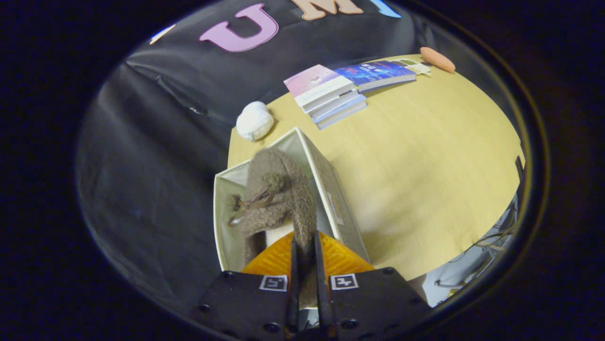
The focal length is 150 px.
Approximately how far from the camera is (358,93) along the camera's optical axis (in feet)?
1.186

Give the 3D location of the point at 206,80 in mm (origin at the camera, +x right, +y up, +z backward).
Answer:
(-479, 530, -483)

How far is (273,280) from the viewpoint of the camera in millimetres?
64

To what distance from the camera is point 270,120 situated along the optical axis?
1.558 feet

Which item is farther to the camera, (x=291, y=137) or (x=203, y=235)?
(x=203, y=235)

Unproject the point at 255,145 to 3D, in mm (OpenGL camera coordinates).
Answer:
(-186, 131, -534)

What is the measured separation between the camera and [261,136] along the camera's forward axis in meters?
0.498

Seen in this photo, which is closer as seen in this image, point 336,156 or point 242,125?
point 336,156

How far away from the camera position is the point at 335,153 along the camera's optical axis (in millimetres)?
376

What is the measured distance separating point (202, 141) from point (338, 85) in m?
0.636

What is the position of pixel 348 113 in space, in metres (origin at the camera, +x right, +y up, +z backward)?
(0.117, 0.202, -0.394)

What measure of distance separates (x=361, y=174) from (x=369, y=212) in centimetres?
9.8

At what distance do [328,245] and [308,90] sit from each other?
42.5 centimetres

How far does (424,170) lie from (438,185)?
50 millimetres

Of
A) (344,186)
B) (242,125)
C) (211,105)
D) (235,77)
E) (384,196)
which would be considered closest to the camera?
(384,196)

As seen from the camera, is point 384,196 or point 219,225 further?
point 384,196

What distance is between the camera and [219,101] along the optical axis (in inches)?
24.20

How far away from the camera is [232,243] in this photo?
0.696 feet

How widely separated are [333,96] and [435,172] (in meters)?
0.320

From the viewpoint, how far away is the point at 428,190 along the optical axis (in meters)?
0.244

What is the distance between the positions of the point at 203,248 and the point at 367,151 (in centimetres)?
66.5

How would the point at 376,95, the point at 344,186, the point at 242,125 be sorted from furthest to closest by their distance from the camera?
1. the point at 242,125
2. the point at 376,95
3. the point at 344,186

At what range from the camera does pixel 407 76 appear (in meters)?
0.317
